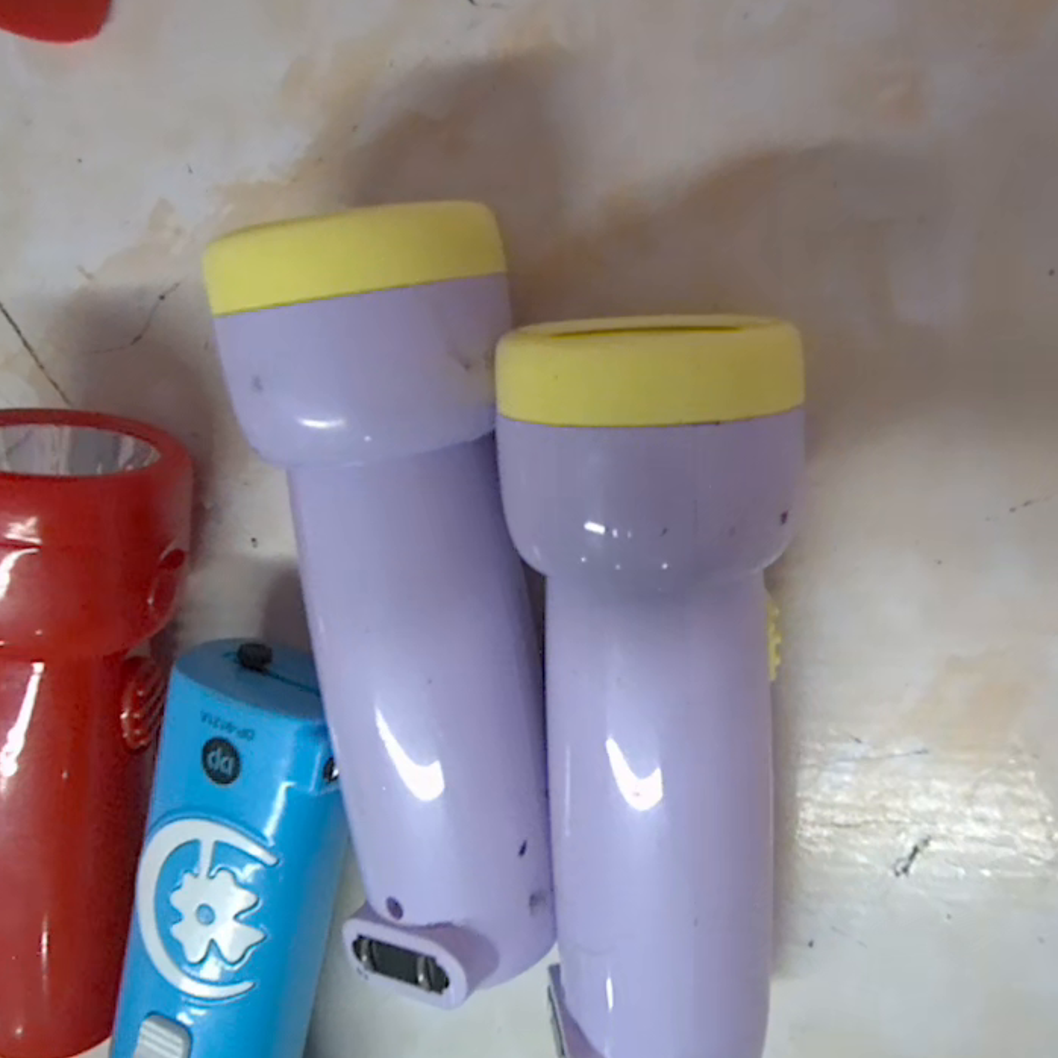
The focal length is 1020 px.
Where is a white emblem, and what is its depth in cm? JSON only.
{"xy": [205, 945], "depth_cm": 18.5}
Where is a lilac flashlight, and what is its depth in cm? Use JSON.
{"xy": [649, 434], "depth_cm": 13.6}
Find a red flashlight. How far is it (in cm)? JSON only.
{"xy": [43, 496], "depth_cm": 16.9}
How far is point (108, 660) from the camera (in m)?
0.190
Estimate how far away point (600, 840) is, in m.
0.159
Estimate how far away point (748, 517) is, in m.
0.142
